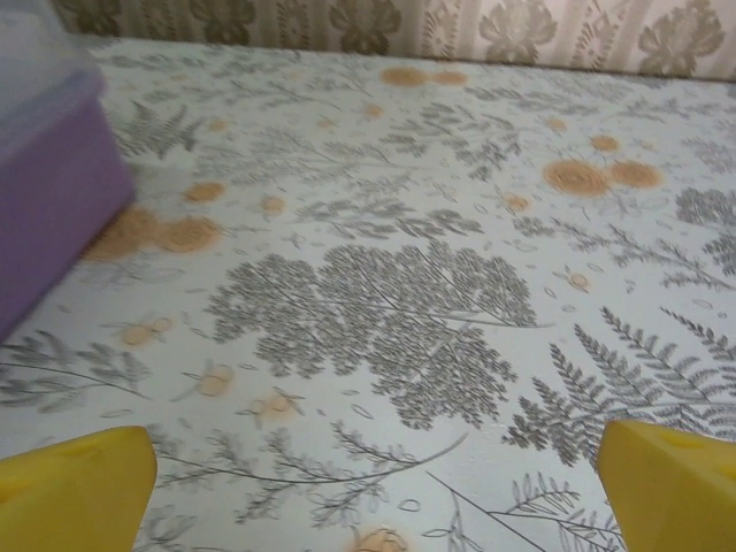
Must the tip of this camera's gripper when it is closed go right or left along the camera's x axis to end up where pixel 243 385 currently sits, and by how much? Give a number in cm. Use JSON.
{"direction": "left", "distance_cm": 5.4}

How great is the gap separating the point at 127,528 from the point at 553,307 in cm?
19.2

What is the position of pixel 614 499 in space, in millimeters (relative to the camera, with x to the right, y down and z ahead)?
(49, 45, 89)

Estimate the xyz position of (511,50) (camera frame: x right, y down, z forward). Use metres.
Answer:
(0.132, -0.213, 0.421)

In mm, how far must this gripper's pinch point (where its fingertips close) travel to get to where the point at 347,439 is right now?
84

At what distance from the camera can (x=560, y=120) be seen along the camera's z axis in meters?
0.343

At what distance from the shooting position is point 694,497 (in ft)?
0.223

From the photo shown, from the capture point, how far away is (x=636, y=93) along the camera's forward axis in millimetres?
377

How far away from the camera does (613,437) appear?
0.089 metres

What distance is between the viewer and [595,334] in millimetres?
207

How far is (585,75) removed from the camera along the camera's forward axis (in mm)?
399

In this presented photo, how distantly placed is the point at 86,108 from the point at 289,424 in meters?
0.180

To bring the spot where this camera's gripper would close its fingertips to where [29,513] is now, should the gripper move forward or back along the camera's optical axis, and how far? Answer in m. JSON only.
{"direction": "back", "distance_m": 0.031}

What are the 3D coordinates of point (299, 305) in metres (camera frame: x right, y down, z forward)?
(-0.034, 0.014, 0.216)

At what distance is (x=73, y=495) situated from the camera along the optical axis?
0.230 feet

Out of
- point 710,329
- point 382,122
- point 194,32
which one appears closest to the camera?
point 710,329

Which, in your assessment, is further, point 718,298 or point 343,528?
point 718,298

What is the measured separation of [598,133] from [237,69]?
0.305 meters

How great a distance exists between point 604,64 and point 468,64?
0.130 m

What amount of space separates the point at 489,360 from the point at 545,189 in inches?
5.44

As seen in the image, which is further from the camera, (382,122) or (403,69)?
(403,69)

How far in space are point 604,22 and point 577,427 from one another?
37.8 centimetres

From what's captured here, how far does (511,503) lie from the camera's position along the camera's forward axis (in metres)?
0.157

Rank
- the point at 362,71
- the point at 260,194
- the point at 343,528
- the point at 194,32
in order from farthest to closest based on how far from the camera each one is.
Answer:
the point at 194,32 → the point at 362,71 → the point at 260,194 → the point at 343,528

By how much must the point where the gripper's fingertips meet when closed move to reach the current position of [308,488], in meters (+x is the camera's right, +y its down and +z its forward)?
(-0.024, 0.040, 0.066)

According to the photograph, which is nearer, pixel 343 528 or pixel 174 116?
pixel 343 528

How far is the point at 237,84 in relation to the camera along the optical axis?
0.377 meters
